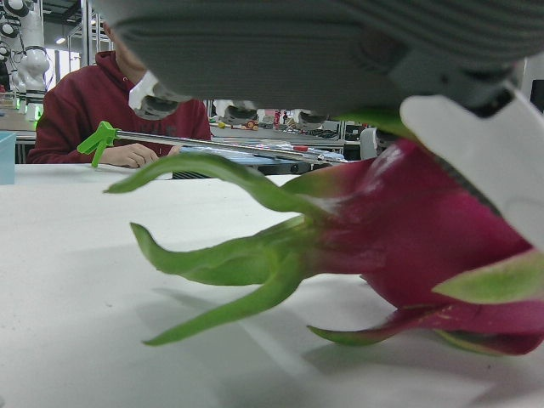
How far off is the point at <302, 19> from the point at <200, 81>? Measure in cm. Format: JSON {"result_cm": 2.9}
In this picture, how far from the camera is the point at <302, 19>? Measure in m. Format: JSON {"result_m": 0.077}
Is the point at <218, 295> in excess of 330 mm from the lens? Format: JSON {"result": false}
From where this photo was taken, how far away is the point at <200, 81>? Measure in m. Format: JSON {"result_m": 0.094}
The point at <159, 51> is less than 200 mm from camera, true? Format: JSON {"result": true}
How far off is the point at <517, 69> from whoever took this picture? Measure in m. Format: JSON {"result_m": 0.077}
